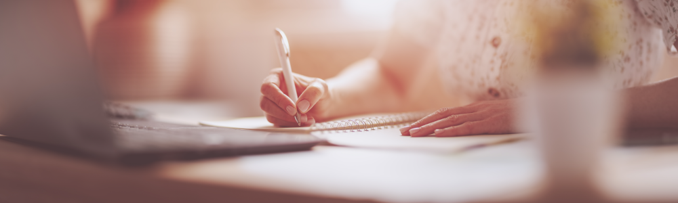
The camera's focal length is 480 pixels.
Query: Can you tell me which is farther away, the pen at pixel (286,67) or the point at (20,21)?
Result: The pen at pixel (286,67), by depth.
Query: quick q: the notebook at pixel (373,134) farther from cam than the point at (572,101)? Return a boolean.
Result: true
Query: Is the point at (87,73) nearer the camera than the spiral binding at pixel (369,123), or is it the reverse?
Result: Closer: the point at (87,73)
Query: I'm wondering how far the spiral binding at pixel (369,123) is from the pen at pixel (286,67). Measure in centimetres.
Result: The distance is about 14 cm.
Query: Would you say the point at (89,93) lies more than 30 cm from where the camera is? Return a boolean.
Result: true
